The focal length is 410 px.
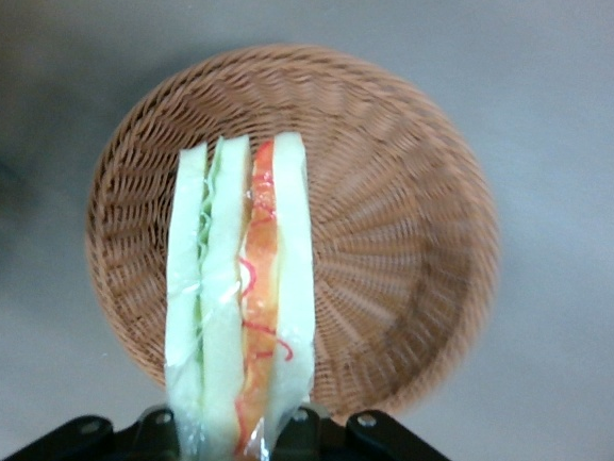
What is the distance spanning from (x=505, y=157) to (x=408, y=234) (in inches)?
3.59

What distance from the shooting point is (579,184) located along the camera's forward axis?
12.16 inches

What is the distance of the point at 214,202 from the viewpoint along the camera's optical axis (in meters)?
0.134

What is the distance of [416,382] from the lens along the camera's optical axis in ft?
1.024

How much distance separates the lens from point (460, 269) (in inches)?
11.57

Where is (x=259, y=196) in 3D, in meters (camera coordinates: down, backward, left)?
(-0.011, -0.132, 0.015)

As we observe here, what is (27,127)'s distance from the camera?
33.1 cm

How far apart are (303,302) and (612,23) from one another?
0.992 ft

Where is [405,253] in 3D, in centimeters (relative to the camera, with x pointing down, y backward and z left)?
(1.8, -32.5, -7.7)

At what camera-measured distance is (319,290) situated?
1.118ft

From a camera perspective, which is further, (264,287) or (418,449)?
(264,287)

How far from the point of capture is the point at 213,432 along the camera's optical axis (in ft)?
0.366

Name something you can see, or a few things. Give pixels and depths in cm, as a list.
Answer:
- sandwich (237,307): 12.0 cm

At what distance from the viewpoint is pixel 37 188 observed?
347mm

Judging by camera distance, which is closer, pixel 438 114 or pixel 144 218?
pixel 438 114

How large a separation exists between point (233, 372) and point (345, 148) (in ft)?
0.717

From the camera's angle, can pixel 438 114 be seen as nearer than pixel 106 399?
Yes

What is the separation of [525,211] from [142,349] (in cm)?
31.8
